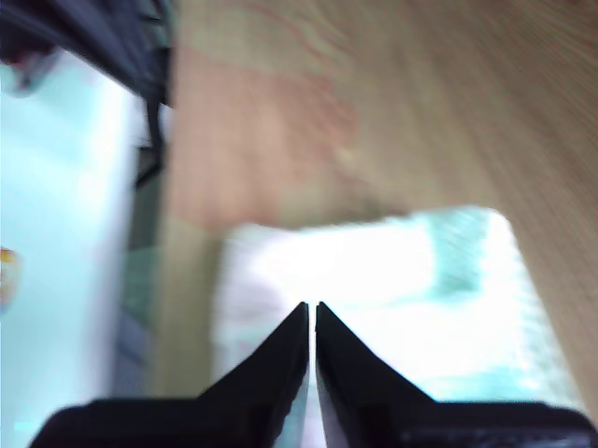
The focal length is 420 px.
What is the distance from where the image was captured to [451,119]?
24.5 cm

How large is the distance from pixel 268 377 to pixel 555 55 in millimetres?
271

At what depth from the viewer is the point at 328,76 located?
0.939ft

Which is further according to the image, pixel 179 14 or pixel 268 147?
pixel 179 14

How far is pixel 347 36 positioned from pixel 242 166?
0.133 meters

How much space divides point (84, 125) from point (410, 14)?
0.248 metres

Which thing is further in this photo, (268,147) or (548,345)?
(268,147)

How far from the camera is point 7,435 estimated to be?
18.8cm

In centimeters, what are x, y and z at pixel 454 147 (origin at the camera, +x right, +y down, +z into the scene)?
(8.2, -4.4, 23.3)

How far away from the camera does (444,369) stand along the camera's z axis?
0.482 ft

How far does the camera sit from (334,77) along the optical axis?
0.284m

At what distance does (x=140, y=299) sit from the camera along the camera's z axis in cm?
21.8

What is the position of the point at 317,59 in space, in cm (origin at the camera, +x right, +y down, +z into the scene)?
(0.8, -11.8, 29.8)

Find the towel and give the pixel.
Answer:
[374,289]

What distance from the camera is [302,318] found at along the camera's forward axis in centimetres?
11.4

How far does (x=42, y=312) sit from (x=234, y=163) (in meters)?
0.130

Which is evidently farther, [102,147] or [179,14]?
[179,14]

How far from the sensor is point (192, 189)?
0.251 m
